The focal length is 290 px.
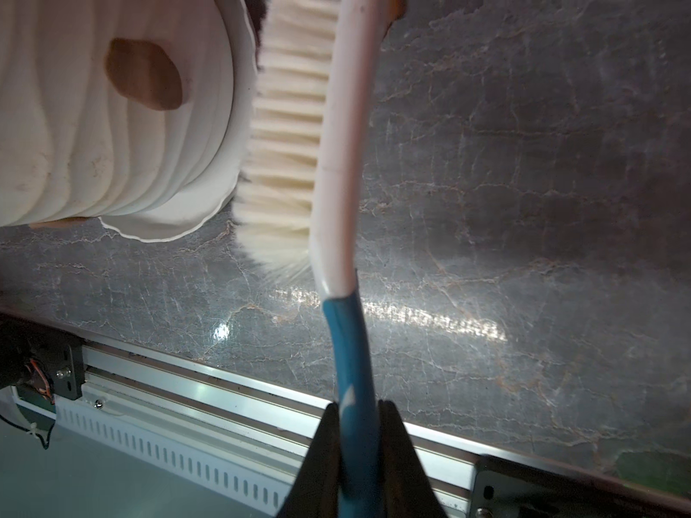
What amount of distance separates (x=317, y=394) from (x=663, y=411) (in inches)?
8.94

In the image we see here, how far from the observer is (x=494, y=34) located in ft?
0.534

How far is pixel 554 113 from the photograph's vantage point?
0.523ft

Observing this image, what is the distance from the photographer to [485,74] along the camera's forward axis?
0.550ft

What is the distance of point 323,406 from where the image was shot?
24.4cm

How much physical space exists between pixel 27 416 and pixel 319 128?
552 mm

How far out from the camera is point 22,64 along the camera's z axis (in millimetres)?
112

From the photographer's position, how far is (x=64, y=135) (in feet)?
0.425

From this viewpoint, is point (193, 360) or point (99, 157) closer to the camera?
point (99, 157)

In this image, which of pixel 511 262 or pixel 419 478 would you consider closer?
pixel 419 478

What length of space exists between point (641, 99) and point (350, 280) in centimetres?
19.3

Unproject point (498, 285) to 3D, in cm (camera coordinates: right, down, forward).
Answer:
(9.9, 1.6, 18.4)

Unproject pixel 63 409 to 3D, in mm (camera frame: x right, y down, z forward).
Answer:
(-335, 167, 362)

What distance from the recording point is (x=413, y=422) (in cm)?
21.9

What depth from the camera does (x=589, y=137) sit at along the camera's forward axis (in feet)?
0.512

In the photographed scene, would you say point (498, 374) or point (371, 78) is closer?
point (371, 78)

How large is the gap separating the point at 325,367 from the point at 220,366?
0.105 m

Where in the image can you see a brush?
(343, 134)
